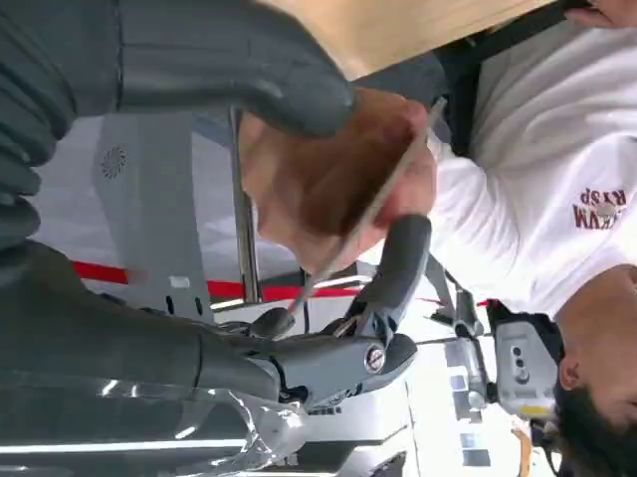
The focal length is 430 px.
the spot at pixel [595, 263] depth estimate: 64cm
the spot at pixel [467, 191] camera distance: 62cm
measured distance the spot at pixel [595, 263] to the spot at pixel [497, 202]: 18cm
dist the spot at pixel [521, 229] to the spot at pixel [467, 191]: 11cm
